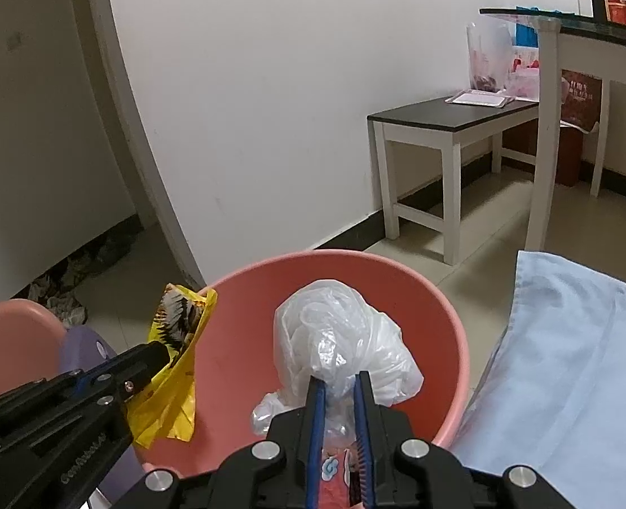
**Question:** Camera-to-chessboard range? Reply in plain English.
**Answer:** I don't see any chessboard in this image.

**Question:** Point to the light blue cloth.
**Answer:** <596, 365>

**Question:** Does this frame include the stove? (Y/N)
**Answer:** N

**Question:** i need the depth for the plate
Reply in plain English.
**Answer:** I don't see any plate in this image.

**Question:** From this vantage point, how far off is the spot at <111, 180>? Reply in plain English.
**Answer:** The range from the camera to the spot at <111, 180> is 169.7cm.

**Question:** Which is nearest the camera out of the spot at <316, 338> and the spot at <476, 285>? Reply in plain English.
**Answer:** Depth-wise, of the spot at <316, 338> and the spot at <476, 285>, the nearer is the spot at <316, 338>.

